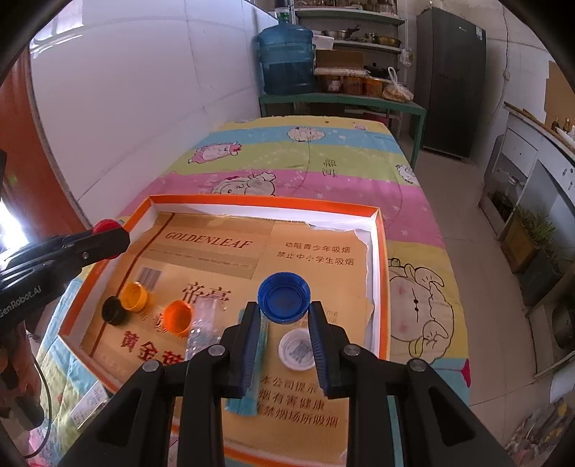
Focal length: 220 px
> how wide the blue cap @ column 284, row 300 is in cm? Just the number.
2.9
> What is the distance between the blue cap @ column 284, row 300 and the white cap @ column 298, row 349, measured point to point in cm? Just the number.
5.0
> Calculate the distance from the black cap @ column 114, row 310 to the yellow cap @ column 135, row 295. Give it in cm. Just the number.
3.0
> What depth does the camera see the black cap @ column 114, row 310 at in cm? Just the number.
16.8
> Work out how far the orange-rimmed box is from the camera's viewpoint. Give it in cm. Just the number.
17.8
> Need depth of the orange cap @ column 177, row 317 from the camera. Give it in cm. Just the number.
16.8
